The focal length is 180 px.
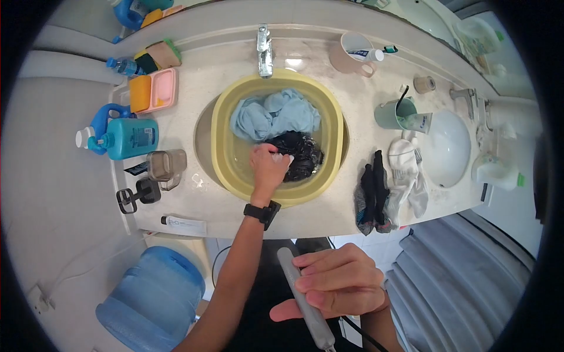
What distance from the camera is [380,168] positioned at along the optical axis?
0.425m

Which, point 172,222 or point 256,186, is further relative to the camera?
point 172,222

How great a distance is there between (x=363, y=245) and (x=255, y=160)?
1470 mm

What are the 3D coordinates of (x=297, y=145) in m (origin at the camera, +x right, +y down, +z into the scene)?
(0.068, -0.090, 0.484)

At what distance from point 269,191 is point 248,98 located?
0.269 meters

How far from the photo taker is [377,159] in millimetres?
425

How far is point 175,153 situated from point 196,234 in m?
0.260

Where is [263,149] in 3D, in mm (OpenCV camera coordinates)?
(-23, -72, 443)

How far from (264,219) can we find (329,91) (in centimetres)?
35.6

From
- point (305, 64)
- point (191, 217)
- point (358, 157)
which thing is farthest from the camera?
point (191, 217)

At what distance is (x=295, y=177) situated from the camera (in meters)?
0.512

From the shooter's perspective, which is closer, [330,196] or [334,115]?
[334,115]

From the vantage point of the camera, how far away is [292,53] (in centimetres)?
39.1

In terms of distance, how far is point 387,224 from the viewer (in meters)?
0.424

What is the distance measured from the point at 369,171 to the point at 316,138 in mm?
177

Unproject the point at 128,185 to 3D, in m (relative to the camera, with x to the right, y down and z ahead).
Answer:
(-0.494, 0.022, 0.471)

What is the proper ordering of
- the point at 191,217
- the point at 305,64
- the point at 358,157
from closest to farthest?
the point at 305,64, the point at 358,157, the point at 191,217

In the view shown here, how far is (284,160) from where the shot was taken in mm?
438

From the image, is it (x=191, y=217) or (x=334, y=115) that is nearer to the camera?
(x=334, y=115)

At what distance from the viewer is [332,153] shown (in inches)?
18.78

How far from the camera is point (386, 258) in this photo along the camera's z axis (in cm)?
147.9

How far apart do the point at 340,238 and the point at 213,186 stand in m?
1.320

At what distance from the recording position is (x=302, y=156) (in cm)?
49.4
